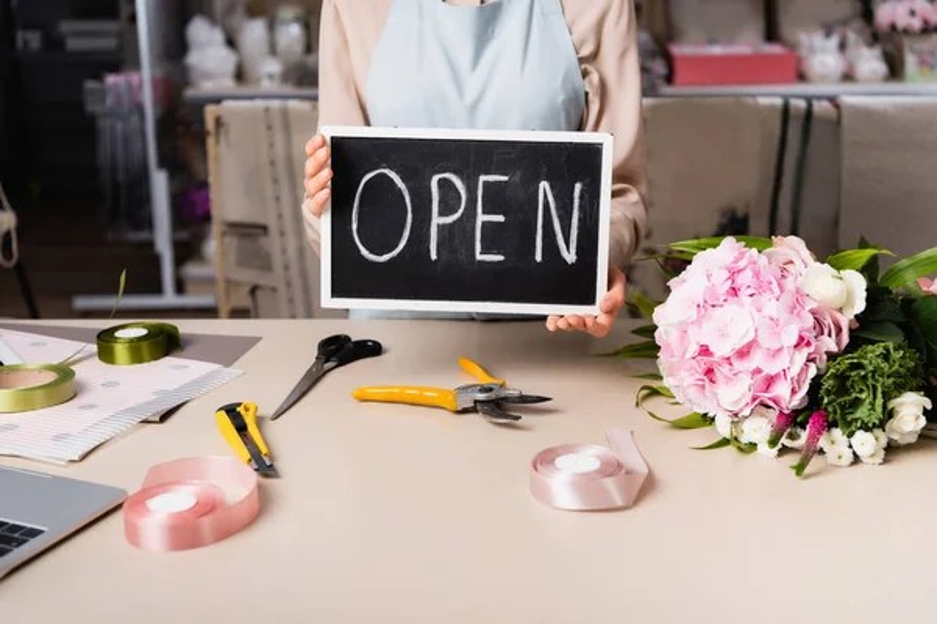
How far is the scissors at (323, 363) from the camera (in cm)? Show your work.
Opposite edges: (270, 418), (383, 347)
True size across the view: about 15.5 cm
Apparent size = sqrt((383 - 270)^2 + (418 - 347)^2) = 133 px
Focal length: about 1050 px
Distance = focal length * true size / apparent size = 1050 * 15.5 / 133 = 122.4 cm
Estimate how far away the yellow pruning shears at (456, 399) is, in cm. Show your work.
Opposite edges: (352, 392), (520, 416)
True size across the view: about 17.3 cm
Apparent size = sqrt((520 - 352)^2 + (416 - 392)^2) = 170 px
Distance = focal length * true size / apparent size = 1050 * 17.3 / 170 = 106.9 cm
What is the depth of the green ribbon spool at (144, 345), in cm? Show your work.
Opposite edges: (96, 347), (180, 338)
True size across the view: about 9.9 cm
Apparent size = sqrt((180 - 96)^2 + (347 - 338)^2) = 84 px
Distance = focal length * true size / apparent size = 1050 * 9.9 / 84 = 123.8 cm
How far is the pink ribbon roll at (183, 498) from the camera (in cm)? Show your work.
Opposite edges: (123, 511), (259, 495)
True size across the view: about 10.8 cm
Apparent size = sqrt((259 - 123)^2 + (511 - 495)^2) = 137 px
Distance = focal length * true size / apparent size = 1050 * 10.8 / 137 = 82.8 cm
